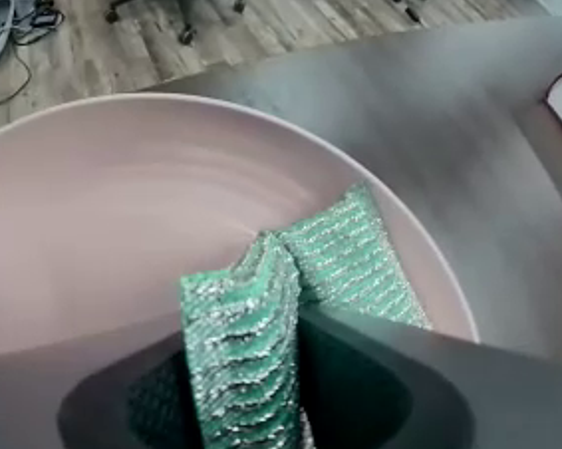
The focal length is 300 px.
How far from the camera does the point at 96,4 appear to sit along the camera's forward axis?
1.042 m

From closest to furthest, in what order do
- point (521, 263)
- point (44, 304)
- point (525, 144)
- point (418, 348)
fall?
point (418, 348)
point (44, 304)
point (521, 263)
point (525, 144)

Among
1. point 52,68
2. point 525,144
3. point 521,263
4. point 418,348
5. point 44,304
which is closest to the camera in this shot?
point 418,348

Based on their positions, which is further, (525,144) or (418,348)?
(525,144)

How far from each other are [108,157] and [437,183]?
184 mm

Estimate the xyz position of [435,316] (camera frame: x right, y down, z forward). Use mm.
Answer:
(68, 43, 128)

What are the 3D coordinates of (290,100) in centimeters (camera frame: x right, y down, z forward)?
(0.6, -7.5, 17.2)

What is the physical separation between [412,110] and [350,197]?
111mm

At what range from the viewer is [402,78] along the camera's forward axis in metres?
0.204

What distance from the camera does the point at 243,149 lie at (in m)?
0.128

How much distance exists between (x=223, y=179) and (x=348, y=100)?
0.106 metres

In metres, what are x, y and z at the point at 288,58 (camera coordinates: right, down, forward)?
(0.006, -0.112, 0.184)

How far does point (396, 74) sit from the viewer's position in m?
0.204

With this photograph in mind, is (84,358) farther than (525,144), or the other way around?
(525,144)

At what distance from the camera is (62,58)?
36.55 inches

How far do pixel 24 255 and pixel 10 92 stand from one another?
1.281 m

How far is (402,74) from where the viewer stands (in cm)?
20.6

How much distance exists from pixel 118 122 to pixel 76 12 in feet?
5.119

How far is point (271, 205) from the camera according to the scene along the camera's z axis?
13.5 cm

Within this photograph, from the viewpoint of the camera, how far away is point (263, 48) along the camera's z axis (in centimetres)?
116.9

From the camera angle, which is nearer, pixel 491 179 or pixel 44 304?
pixel 44 304

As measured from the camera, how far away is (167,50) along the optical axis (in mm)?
1052

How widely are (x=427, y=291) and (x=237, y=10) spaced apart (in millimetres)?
1537
